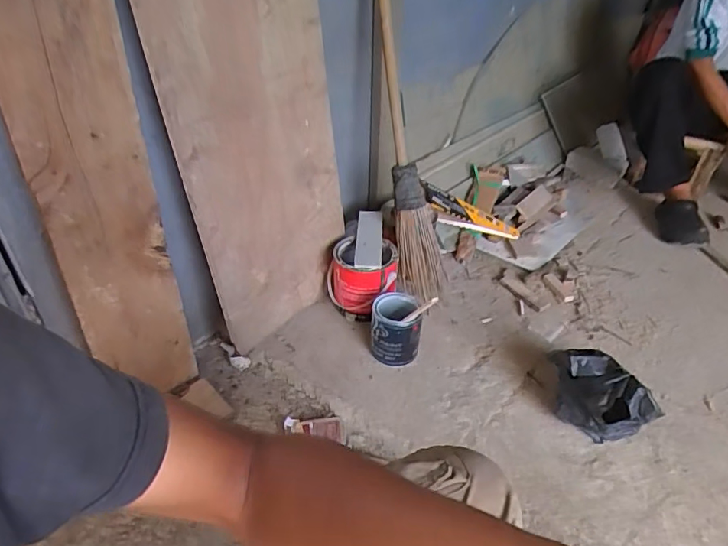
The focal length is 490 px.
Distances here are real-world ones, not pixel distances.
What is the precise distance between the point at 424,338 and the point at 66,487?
0.967 meters

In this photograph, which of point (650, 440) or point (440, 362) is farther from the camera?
point (440, 362)

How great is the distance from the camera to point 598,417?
871mm

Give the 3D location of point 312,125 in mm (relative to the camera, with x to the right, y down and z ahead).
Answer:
(-110, -314, 1053)

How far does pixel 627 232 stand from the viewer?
5.080ft

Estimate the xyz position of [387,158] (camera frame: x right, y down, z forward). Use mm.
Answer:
(61, -299, 1291)

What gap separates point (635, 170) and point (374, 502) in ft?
6.351

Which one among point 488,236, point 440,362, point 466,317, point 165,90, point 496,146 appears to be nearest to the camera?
point 165,90

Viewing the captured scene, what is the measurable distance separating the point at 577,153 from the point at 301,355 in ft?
4.608

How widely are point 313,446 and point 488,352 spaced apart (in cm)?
85.5

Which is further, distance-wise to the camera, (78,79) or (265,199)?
(265,199)

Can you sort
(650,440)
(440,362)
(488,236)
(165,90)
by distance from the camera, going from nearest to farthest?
(165,90) < (650,440) < (440,362) < (488,236)

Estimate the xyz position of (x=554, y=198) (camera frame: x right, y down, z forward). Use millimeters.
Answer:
(632, -247, 1635)

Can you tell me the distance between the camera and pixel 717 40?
1.481 meters

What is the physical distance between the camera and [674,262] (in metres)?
1.391

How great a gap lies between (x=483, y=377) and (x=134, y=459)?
0.882 metres

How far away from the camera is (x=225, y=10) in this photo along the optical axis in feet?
2.633

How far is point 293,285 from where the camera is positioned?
116.1 cm

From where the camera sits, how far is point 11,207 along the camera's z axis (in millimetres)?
756

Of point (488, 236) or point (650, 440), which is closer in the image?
point (650, 440)

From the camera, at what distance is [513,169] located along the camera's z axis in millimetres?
1653

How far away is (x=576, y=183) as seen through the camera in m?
1.775

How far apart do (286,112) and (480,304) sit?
0.658m
